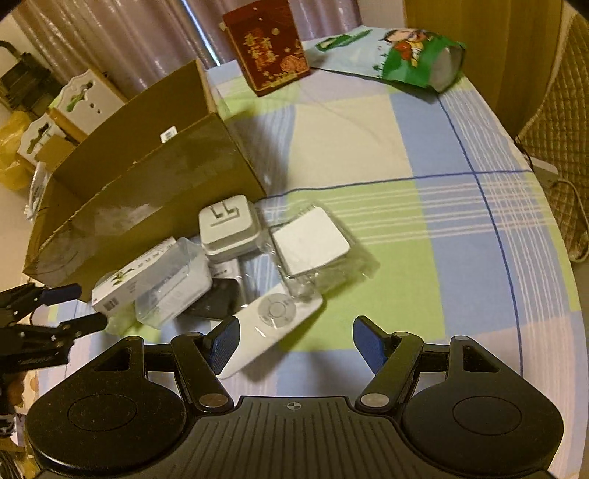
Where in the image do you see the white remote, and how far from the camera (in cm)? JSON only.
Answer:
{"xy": [272, 328], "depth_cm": 21.6}

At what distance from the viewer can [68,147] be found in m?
0.82

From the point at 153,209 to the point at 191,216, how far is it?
0.152ft

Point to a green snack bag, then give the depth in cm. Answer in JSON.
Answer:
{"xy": [416, 59], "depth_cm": 27.8}

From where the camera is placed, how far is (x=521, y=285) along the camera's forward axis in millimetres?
189

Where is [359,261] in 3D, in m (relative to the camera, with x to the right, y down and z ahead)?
(0.059, 0.006, 0.244)

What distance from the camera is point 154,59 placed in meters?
1.12

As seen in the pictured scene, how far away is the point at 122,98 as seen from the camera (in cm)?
100.7

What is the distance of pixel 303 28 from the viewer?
41.29 inches

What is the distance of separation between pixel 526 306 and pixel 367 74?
382 mm

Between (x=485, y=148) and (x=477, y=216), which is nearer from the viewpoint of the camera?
(x=477, y=216)

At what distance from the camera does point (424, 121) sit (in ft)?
0.98

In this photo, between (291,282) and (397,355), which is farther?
(291,282)

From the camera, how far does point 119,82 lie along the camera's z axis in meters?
1.20

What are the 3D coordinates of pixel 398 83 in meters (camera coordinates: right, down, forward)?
(0.161, -0.266, 0.343)

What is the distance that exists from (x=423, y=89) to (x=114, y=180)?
16.48 inches

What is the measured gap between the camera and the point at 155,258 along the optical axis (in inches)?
10.70

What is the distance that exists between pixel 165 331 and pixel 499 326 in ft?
1.09

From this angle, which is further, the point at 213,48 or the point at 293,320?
the point at 213,48
